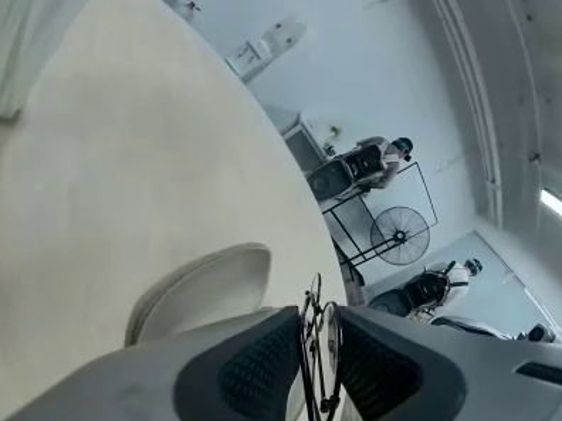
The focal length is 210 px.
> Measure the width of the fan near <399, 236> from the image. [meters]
Around 0.794 m.
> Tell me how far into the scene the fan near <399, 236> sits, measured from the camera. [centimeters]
Around 278.2 cm.
